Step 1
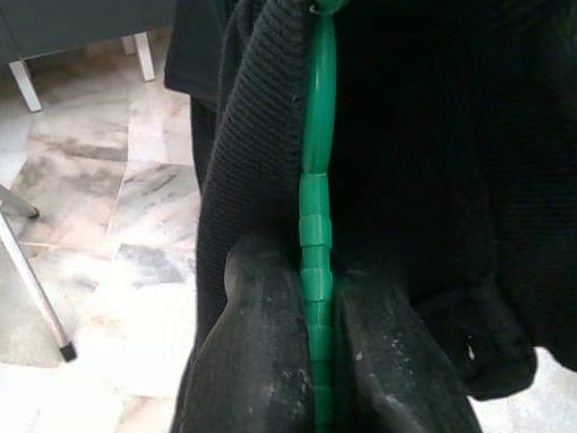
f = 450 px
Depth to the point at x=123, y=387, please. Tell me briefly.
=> About 83.1 cm from the camera.
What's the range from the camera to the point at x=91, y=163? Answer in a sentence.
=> I'd say 129.7 cm.
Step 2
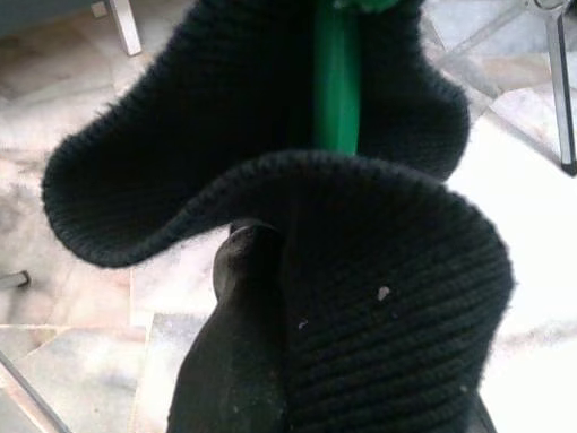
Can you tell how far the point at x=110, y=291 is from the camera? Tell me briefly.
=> 80.2 cm or so.
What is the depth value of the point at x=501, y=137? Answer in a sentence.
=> The depth is 105.4 cm.
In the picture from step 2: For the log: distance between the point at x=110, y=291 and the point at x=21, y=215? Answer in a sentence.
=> It comes to 27.9 cm.
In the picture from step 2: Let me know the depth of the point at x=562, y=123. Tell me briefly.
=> Estimated at 97.6 cm.
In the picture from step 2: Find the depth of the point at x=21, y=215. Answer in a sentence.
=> The point at x=21, y=215 sits about 89.9 cm away.
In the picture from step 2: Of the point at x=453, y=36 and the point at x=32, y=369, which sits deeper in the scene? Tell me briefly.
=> The point at x=453, y=36, by depth.
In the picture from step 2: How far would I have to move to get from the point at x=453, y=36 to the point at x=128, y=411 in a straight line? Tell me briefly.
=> Approximately 122.1 cm.
